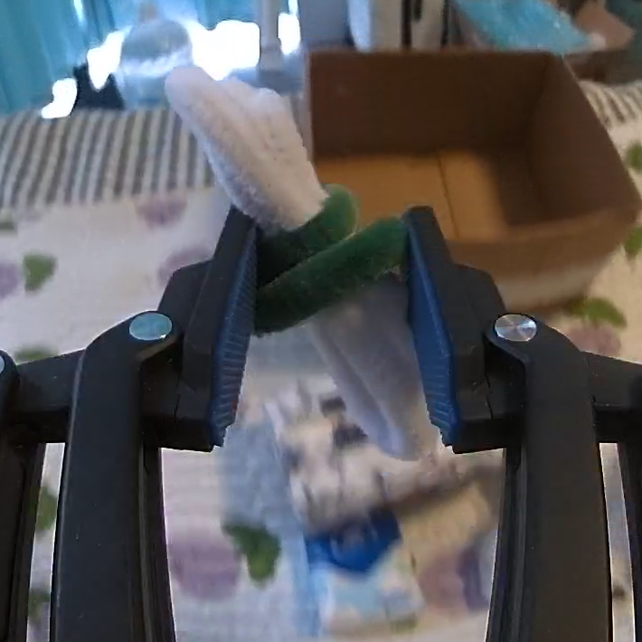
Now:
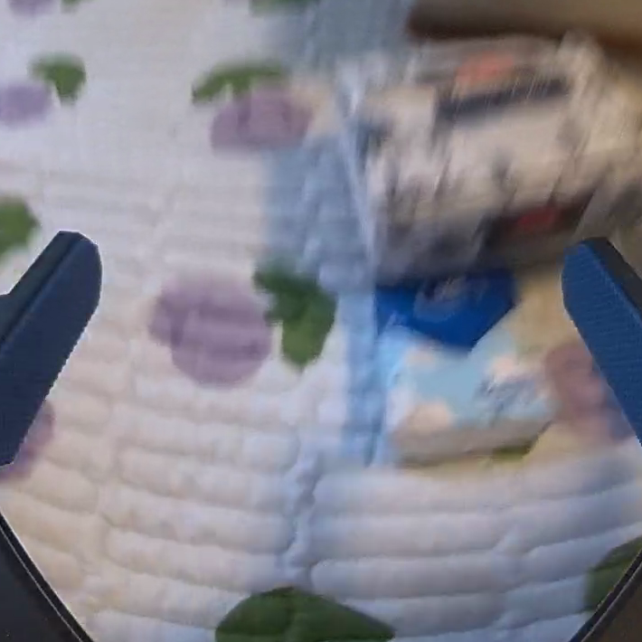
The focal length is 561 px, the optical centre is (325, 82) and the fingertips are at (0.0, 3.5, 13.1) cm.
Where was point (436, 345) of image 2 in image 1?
[347, 573]
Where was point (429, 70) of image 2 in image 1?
[327, 401]
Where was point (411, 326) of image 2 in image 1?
[330, 562]
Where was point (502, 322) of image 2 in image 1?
[387, 551]
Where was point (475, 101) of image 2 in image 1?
[360, 427]
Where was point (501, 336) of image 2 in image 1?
[387, 562]
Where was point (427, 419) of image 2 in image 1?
[345, 618]
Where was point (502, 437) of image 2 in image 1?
[395, 619]
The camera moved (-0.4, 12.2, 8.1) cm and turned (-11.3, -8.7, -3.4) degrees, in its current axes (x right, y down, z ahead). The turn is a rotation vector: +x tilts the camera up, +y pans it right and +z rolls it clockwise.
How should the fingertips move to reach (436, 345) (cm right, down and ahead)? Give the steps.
In image 1: (347, 573)
Lens distortion: too large to triangulate
Estimated depth ≈ 16.3 cm
Right of the camera ≈ 3.6 cm
Down from the camera ≈ 8.4 cm
Offset = (right, down, depth) - fingertips = (3.6, 8.4, 16.3) - (0.0, 3.5, 13.1) = (3.6, 4.9, 3.2) cm
Would the fingertips close on that exact spot? no
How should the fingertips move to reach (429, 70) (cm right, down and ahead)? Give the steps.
In image 1: (327, 401)
Lens distortion: too large to triangulate
Estimated depth ≈ 21.1 cm
Right of the camera = (x - centre x) * depth / focal length = (429 - 325) * 21.1 / 561 = 3.9 cm
Down from the camera = (y - centre y) * depth / focal length = (70 - 82) * 21.1 / 561 = -0.5 cm
Offset = (right, down, depth) - fingertips = (3.9, -0.5, 21.1) - (0.0, 3.5, 13.1) = (3.9, -4.0, 8.0) cm
Would the fingertips close on that exact spot? no
